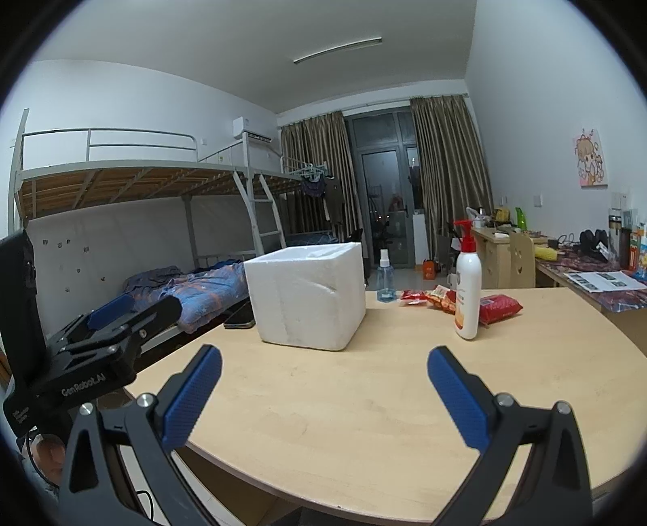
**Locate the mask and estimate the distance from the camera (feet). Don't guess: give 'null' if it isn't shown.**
null

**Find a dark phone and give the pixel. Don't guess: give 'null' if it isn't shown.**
241,316

